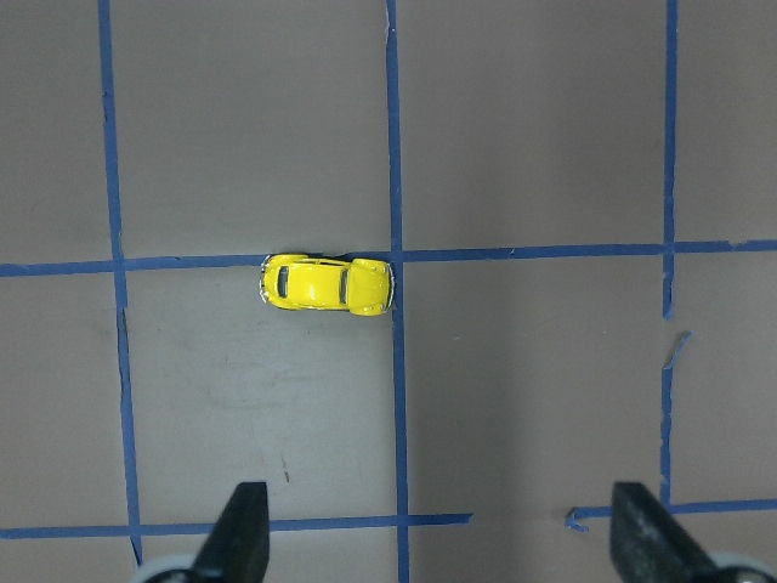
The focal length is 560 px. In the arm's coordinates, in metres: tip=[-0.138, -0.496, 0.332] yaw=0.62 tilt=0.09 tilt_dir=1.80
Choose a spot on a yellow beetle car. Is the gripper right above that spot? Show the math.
Yellow beetle car: at (295, 282)
Spot straight below the gripper: (396, 347)
Gap right in the image ≈ -0.082 m
Gap up in the image ≈ 0.059 m
Image right, in the arm's axes = (cos(yaw), sin(yaw)) = (cos(0.62), sin(0.62)) = (0.814, 0.581)
Image up, in the arm's axes = (-sin(yaw), cos(yaw)) = (-0.581, 0.814)
Move = gap right × image right + gap up × image up = -0.082 × (0.814, 0.581) + 0.059 × (-0.581, 0.814) = (-0.101, 0.000) m
Target = tip + move = (-0.138, -0.496) + (-0.101, 0.000) = (-0.239, -0.496) m
Length of the move = √((-0.101)² + 0.000²) = 0.101 m
Lined up (within 0.02 m)? 0.101 ≥ 0.02, so no
